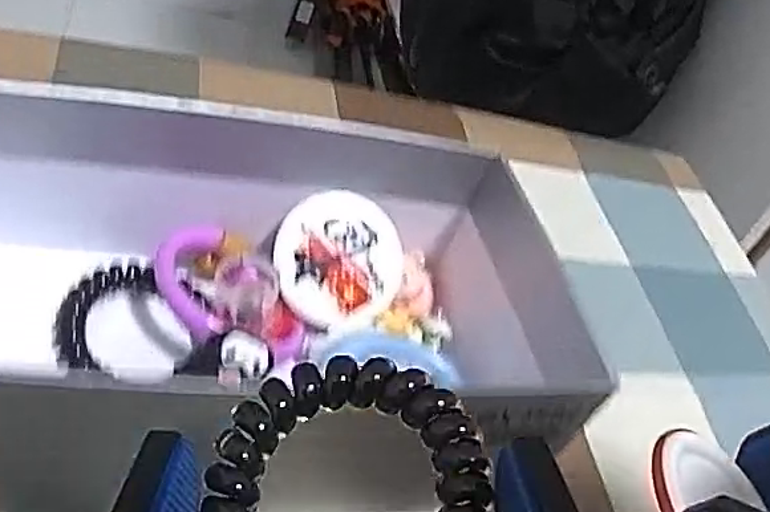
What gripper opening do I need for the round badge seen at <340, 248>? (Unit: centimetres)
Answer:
4.2 centimetres
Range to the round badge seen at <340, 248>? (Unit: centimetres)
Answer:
25.8 centimetres
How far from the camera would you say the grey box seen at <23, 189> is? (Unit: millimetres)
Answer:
230 millimetres
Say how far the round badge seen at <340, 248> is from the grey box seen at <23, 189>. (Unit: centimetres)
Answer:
10.0 centimetres
